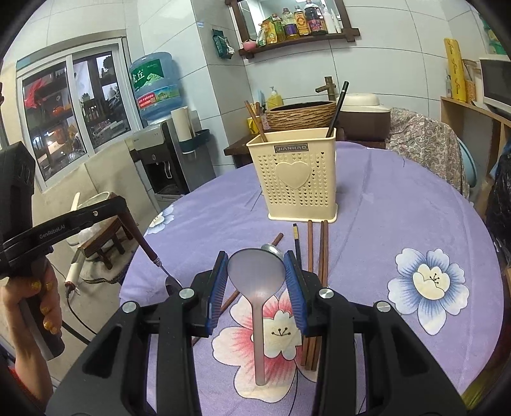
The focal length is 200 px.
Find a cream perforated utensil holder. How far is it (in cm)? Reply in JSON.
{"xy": [297, 179], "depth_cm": 31.1}
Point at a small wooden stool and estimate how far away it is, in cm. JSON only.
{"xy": [101, 238], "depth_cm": 47.2}
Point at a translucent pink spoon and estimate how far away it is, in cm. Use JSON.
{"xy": [257, 275], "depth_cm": 11.9}
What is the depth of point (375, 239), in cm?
27.0
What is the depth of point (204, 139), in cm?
96.9
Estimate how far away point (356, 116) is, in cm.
61.7
